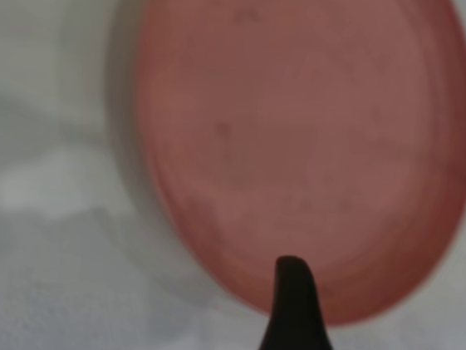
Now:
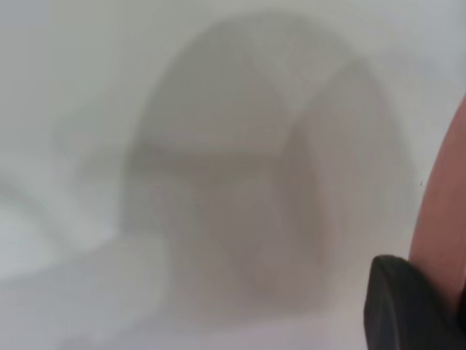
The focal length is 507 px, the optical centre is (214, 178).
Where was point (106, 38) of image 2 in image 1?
out of view
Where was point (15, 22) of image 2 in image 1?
out of view
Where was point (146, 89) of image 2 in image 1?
out of view
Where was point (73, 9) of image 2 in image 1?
out of view
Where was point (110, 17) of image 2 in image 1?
out of view
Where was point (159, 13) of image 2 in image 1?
out of view
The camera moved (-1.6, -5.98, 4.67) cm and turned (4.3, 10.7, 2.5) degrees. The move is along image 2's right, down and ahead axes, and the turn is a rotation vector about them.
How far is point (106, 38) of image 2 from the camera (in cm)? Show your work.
Same point in image 1: out of view, so can't triangulate
Depth by eye ≈ 17.2 cm
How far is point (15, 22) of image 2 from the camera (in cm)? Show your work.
Same point in image 1: out of view, so can't triangulate
Depth by eye ≈ 15.4 cm
